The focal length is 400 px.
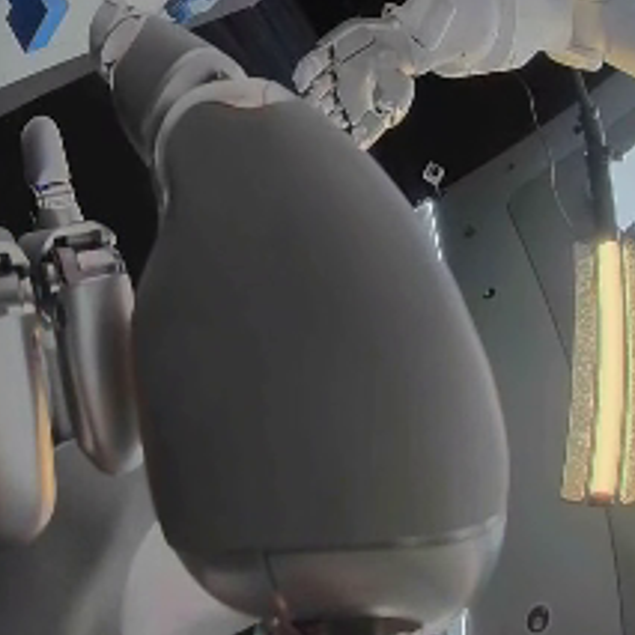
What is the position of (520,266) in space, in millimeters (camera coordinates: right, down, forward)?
(1221, -177, 2373)

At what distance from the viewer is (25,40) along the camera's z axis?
0.094 m

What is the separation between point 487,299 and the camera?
2.412m

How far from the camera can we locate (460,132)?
3.139 meters

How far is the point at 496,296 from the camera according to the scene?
2.376 meters

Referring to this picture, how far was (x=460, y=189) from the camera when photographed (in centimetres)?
325.1

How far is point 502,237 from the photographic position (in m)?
2.620

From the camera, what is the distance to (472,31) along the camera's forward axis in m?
0.413

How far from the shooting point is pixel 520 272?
92.47 inches

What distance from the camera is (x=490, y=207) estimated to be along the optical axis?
112.95 inches
